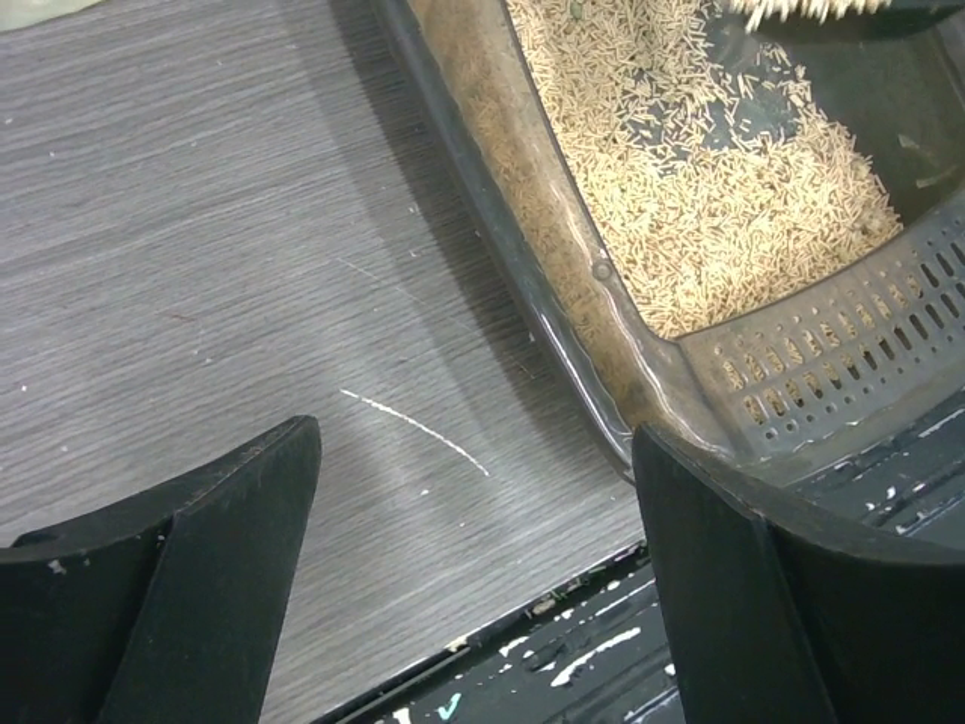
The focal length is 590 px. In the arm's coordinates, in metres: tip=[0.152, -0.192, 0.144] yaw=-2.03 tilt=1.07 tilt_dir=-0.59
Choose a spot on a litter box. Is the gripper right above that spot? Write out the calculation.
Litter box: at (786, 388)
Going straight down, the gripper lands at: (411, 447)
Offset right in the image ≈ 0.138 m
Offset up in the image ≈ 0.023 m
Image right, in the arm's axes = (cos(yaw), sin(yaw)) = (cos(-2.03), sin(-2.03)) = (-0.443, -0.896)
Image up, in the arm's axes = (-sin(yaw), cos(yaw)) = (0.896, -0.443)
Move = offset right * image right + offset up * image up = 0.138 * (-0.443, -0.896) + 0.023 * (0.896, -0.443) = (-0.041, -0.134) m
Target = tip + move = (0.152, -0.192) + (-0.041, -0.134) = (0.111, -0.326) m
Length of the move = sqrt((-0.041)^2 + (-0.134)^2) = 0.140 m
Lined up (within 0.02 m)? 0.140 >= 0.02, so no
